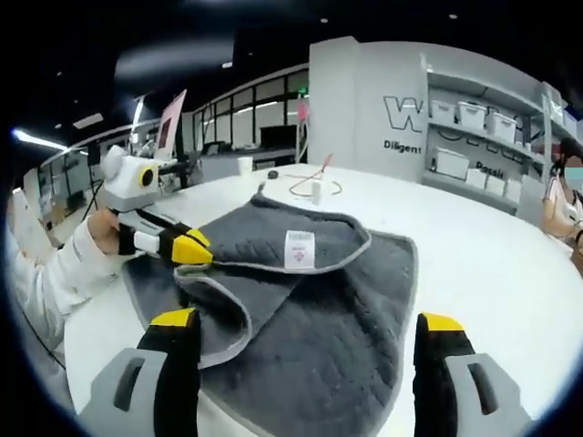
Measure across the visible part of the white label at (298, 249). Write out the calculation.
Actual span ≈ 3.2 cm
Opposite edges: (284, 249), (314, 249)
Span in pixels = 314 − 284 = 30 px
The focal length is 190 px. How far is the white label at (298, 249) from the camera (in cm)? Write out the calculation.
Distance from the camera = focal length × actual span ÷ span in pixels = 190 × 3.2 ÷ 30 = 20.3 cm
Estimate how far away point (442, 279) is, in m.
0.211
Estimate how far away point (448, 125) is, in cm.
125.0
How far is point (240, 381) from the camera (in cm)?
10.9
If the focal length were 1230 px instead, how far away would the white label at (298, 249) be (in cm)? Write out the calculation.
Distance from the camera = focal length × actual span ÷ span in pixels = 1230 × 3.2 ÷ 30 = 131.2 cm
